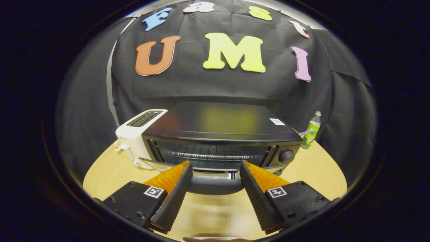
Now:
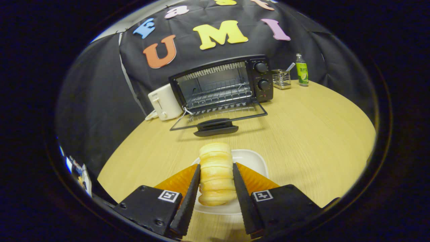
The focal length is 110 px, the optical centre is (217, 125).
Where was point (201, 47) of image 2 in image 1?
[205, 64]
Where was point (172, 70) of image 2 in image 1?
[160, 85]
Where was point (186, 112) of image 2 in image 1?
hidden
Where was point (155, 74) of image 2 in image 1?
[138, 83]
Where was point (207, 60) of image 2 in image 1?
[206, 87]
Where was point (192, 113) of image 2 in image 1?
hidden
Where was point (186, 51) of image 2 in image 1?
[184, 65]
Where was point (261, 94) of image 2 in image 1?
hidden
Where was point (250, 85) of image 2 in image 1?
hidden
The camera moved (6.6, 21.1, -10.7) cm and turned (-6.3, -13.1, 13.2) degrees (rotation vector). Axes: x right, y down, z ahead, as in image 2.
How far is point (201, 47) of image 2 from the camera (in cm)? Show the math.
In image 1: (205, 64)
Lens distortion: too large to triangulate
Depth ≈ 57.2 cm
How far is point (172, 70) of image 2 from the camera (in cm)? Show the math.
In image 1: (160, 85)
Lens distortion: too large to triangulate
Depth ≈ 67.3 cm
